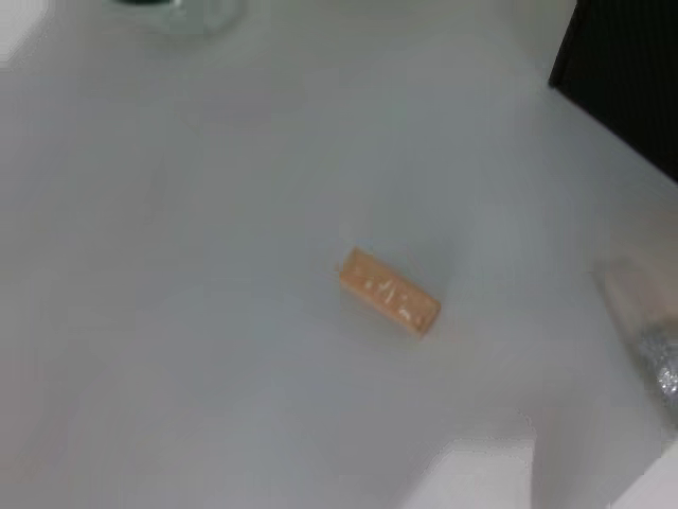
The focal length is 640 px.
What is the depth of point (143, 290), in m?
0.229
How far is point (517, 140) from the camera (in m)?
0.219
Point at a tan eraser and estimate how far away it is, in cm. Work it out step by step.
Pixel: (366, 276)
Endpoints: (344, 261), (431, 321)
Apparent span = √((431 − 344)² + (321 − 261)²) = 106 px
True span ≈ 3.3 cm
Distance from the camera = focal length × true span ÷ apparent span = 640 × 3.3 ÷ 106 = 19.9 cm
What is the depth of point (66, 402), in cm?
22.6
